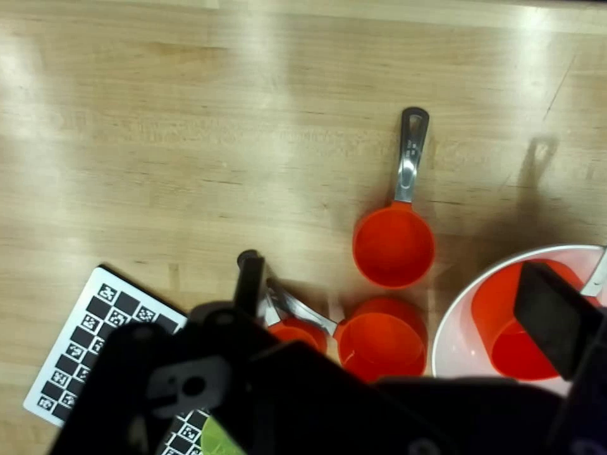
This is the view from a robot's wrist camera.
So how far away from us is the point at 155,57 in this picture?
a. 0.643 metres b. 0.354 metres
b
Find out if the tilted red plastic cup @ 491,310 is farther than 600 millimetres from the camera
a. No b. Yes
a
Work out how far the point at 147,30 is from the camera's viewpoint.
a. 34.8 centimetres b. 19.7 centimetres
a
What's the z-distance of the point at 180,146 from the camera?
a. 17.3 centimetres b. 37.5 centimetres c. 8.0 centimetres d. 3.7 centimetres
b
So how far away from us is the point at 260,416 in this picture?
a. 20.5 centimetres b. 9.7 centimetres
b
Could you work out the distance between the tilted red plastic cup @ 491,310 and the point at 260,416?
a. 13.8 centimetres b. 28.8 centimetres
b
